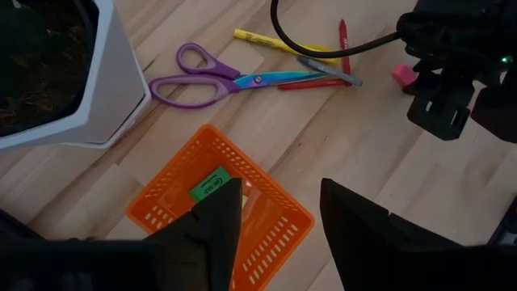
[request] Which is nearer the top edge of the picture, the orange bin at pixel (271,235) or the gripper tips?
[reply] The gripper tips.
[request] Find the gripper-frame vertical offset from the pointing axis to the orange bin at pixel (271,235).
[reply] 14.4 cm down.
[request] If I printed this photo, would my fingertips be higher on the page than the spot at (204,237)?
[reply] Yes.
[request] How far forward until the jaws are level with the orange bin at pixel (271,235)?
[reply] 15.4 cm.
